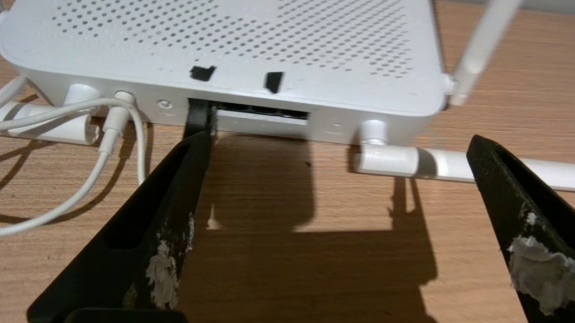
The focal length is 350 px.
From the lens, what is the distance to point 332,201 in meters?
0.173

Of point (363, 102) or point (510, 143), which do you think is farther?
point (510, 143)

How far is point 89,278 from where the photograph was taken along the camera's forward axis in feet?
0.215

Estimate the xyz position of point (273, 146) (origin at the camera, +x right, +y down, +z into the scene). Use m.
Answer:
(-0.007, -0.008, 0.183)

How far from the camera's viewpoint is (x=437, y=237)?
0.558 ft

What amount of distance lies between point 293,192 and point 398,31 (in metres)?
0.097

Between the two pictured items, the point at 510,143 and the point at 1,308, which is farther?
the point at 510,143

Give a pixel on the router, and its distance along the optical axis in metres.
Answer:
[223, 32], 0.164 metres

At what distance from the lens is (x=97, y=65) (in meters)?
0.150

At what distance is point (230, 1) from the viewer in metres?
0.173

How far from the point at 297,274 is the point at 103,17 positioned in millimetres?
144

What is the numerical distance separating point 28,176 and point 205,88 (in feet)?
0.292

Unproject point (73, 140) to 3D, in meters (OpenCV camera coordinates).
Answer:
(-0.091, -0.009, 0.155)

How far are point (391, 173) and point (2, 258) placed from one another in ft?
0.553

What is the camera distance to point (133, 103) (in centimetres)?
15.8

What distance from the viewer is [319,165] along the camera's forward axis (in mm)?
181

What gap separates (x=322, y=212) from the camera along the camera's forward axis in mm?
171
